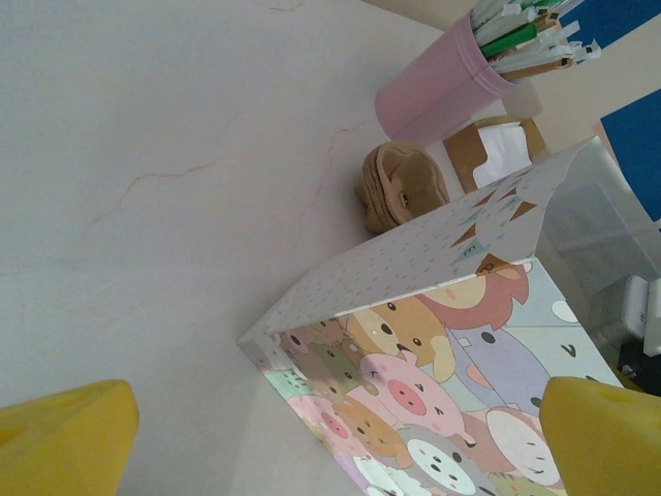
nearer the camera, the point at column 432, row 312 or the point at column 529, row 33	the point at column 432, row 312
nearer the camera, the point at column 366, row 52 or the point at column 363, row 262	the point at column 363, row 262
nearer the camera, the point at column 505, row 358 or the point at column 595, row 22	the point at column 505, row 358
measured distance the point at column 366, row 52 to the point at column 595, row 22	449 mm
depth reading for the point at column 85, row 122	322 mm
